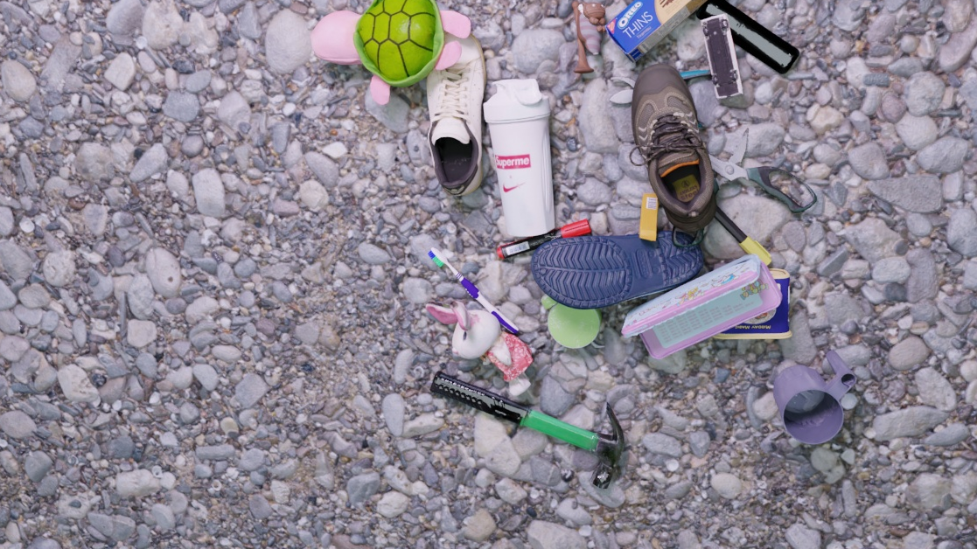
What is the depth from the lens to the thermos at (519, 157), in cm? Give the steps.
Edge pixels: (510, 79), (536, 235)
Actual span across the line of sight: about 22.8 cm
Span in pixels = sqrt((536 - 510)^2 + (235 - 79)^2) = 158 px
Focal length: about 800 px
Depth = focal length * actual span / span in pixels = 800 * 22.8 / 158 = 115.4 cm
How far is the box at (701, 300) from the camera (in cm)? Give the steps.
Edge pixels: (622, 336), (768, 269)
Actual span across the line of sight: about 22.3 cm
Span in pixels = sqrt((768 - 622)^2 + (336 - 269)^2) = 161 px
Depth = focal length * actual span / span in pixels = 800 * 22.3 / 161 = 110.8 cm
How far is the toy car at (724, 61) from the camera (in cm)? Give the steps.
Edge pixels: (713, 15), (729, 97)
Actual span across the line of sight: about 11.6 cm
Span in pixels = sqrt((729 - 713)^2 + (97 - 15)^2) = 84 px
Depth = focal length * actual span / span in pixels = 800 * 11.6 / 84 = 110.5 cm
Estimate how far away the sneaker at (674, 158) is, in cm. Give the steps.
Edge pixels: (649, 66), (696, 232)
Actual span across the line of sight: about 23.0 cm
Span in pixels = sqrt((696 - 649)^2 + (232 - 66)^2) = 173 px
Depth = focal length * actual span / span in pixels = 800 * 23.0 / 173 = 106.4 cm
